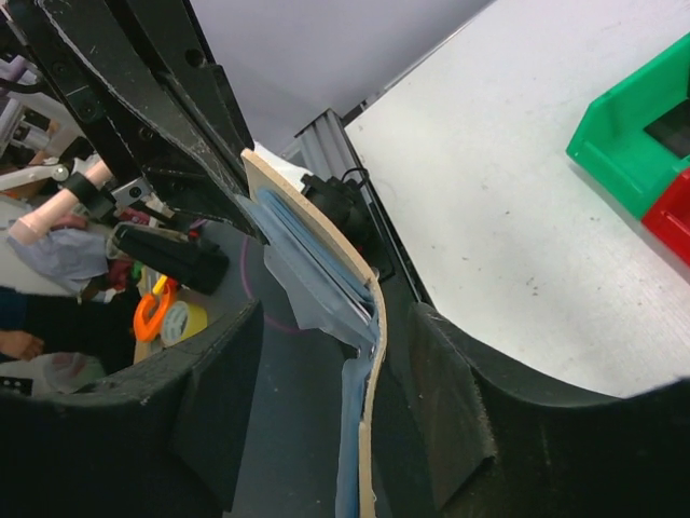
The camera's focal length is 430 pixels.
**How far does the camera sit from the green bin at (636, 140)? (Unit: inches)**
19.1

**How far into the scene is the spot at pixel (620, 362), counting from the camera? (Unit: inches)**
16.8

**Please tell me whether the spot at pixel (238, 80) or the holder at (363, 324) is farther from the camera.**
spot at pixel (238, 80)

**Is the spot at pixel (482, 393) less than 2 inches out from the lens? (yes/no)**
no

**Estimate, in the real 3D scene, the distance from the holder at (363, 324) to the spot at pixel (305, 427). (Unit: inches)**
21.1

